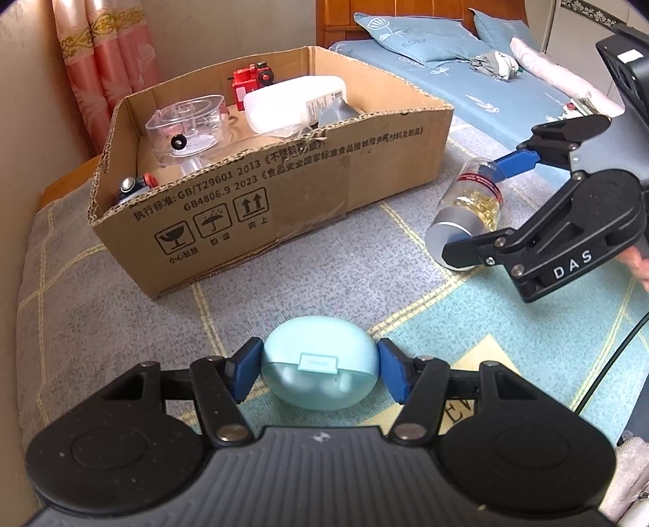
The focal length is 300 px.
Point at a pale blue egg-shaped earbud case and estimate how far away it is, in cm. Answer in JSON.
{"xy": [318, 381], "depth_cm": 12.6}
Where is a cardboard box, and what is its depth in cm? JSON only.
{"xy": [284, 195], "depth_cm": 17.5}
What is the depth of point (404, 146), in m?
0.19
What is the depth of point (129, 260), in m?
0.15
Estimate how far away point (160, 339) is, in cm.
16.4
